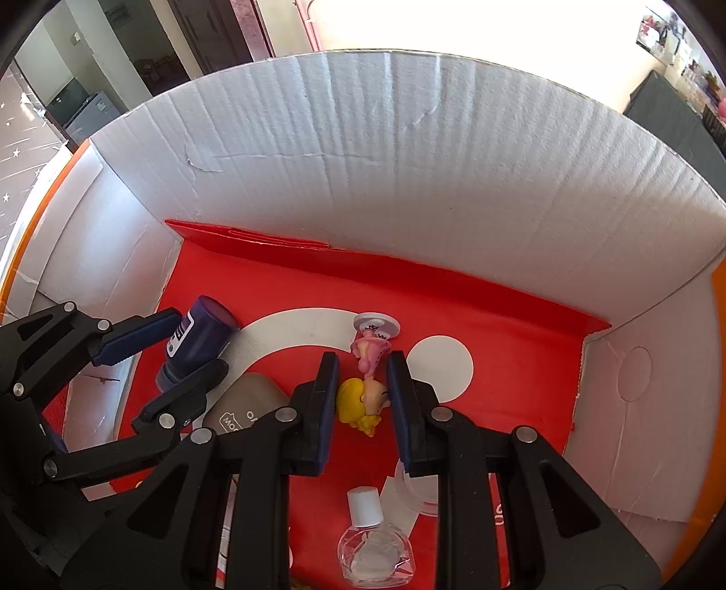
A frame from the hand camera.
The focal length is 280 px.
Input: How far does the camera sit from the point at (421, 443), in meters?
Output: Maybe 0.069 m.
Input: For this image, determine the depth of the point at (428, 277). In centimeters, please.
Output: Around 11.7 cm.
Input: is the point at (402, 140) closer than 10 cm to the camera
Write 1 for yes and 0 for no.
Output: 1
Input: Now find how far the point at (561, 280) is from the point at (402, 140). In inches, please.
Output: It comes to 3.0 in.
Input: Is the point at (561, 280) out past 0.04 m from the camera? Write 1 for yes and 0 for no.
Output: 1
